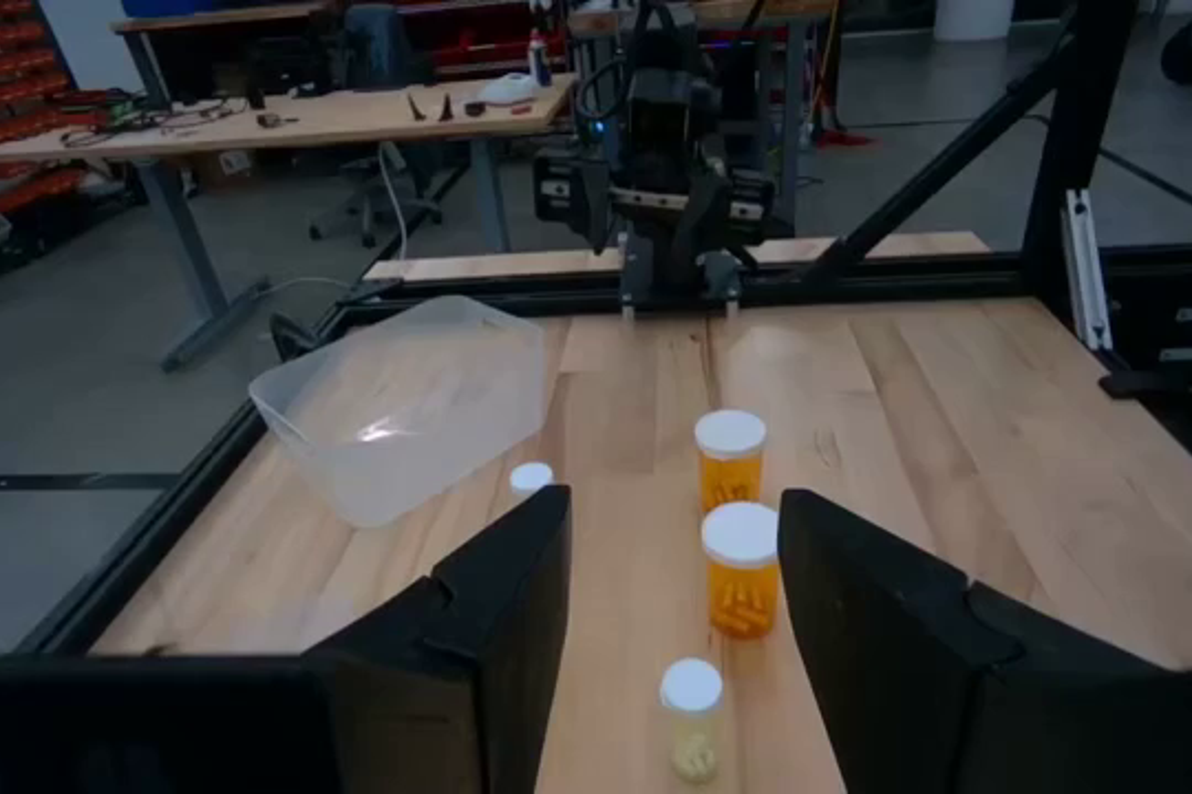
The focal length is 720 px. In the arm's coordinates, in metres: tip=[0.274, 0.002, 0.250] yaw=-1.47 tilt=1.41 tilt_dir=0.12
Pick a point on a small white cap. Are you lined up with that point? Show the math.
Small white cap: pixel (689, 680)
Going straight down, the gripper lands: below the image
Error right in the image ≈ 0.004 m
Error up in the image ≈ 0.126 m
Image right, in the arm's axes = (cos(yaw), sin(yaw)) = (cos(-1.47), sin(-1.47)) = (0.101, -0.995)
Image up, in the arm's axes = (-sin(yaw), cos(yaw)) = (0.995, 0.101)
Move = error right × image right + error up × image up = 0.004 × (0.101, -0.995) + 0.126 × (0.995, 0.101) = (0.126, 0.009) m
Goal = tip + move = (0.274, 0.002) + (0.126, 0.009) = (0.400, 0.011) m
Distance to move = √(0.126² + 0.009²) = 0.126 m
Lined up (within 0.02 m)? 0.126 ≥ 0.02, so no
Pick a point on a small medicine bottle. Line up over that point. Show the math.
Small medicine bottle: pixel (742, 521)
Going straight down, the gripper lands: below the image
Error right in the image ≈ 0.039 m
Error up in the image ≈ 0.218 m
Image right, in the arm's axes = (cos(yaw), sin(yaw)) = (cos(-1.47), sin(-1.47)) = (0.101, -0.995)
Image up, in the arm's axes = (-sin(yaw), cos(yaw)) = (0.995, 0.101)
Move = error right × image right + error up × image up = 0.039 × (0.101, -0.995) + 0.218 × (0.995, 0.101) = (0.221, -0.017) m
Goal = tip + move = (0.274, 0.002) + (0.221, -0.017) = (0.495, -0.015) m
Distance to move = √(0.221² + (-0.017)²) = 0.222 m
Lined up already (within 0.02 m)? 0.222 ≥ 0.02, so no
